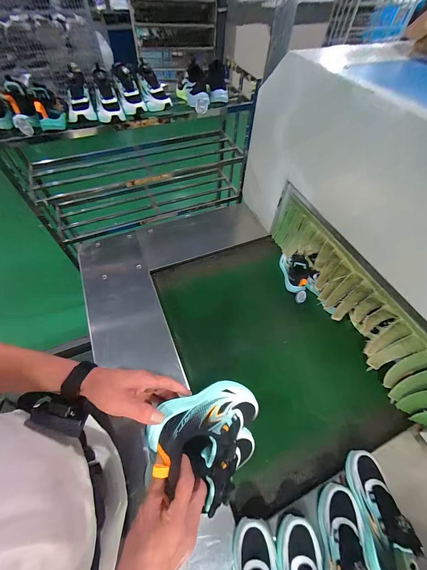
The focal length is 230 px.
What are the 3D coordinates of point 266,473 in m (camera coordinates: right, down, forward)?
(0.134, 0.477, 0.580)

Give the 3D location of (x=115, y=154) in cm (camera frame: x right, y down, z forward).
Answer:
(-49.1, -65.1, 114.0)

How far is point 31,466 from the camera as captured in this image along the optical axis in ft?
0.929

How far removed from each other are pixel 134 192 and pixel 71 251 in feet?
1.555

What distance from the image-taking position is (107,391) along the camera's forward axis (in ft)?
1.081

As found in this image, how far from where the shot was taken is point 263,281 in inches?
37.83

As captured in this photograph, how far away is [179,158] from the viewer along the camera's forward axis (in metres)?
1.143

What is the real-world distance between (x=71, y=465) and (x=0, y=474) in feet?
0.331

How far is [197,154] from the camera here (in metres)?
1.214

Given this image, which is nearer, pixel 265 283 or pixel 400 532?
pixel 400 532

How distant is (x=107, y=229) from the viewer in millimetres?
1202

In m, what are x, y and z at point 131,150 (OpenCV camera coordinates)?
(-0.416, -0.678, 1.154)

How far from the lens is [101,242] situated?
967 mm

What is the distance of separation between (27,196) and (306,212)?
1064mm

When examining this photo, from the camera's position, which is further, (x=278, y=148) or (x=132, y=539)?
(x=278, y=148)

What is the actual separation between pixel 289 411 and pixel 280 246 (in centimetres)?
60.1

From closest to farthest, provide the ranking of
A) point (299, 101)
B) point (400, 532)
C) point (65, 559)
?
point (65, 559)
point (400, 532)
point (299, 101)

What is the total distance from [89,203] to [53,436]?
120.5 centimetres

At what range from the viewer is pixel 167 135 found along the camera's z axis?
1.039 metres

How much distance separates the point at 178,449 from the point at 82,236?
1106mm

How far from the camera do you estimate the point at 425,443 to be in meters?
0.604

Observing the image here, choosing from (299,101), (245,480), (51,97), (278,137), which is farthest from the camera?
(278,137)

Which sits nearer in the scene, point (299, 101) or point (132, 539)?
point (132, 539)
